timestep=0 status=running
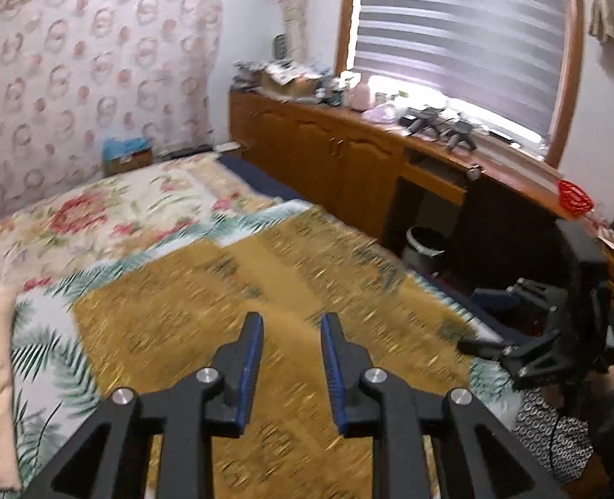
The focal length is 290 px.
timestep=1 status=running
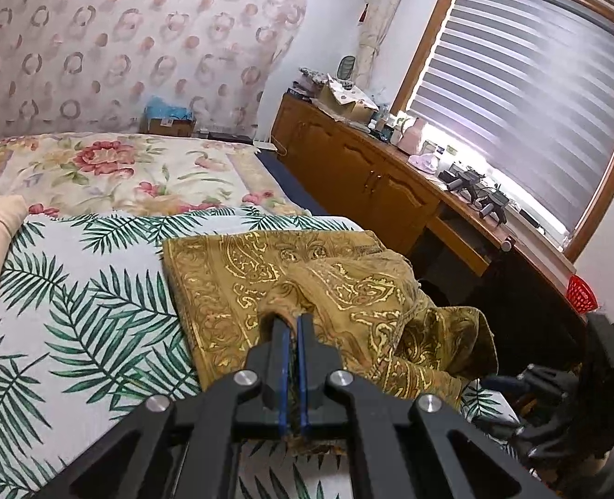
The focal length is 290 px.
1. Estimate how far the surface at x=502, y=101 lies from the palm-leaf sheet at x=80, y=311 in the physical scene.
About 1.89 m.
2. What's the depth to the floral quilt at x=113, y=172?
About 0.81 m.
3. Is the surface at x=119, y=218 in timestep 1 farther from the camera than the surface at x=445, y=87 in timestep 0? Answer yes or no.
No.
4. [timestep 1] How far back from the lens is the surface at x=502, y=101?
About 1.19 m.
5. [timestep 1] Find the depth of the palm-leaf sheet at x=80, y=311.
About 0.17 m.
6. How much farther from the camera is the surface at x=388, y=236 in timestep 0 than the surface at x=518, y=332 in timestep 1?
0.85 m.
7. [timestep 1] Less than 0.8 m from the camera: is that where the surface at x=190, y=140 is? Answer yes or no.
No.
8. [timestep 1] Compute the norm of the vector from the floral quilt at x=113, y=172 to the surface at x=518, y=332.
About 1.40 m.
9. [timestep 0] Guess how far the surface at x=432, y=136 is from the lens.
About 1.23 m.
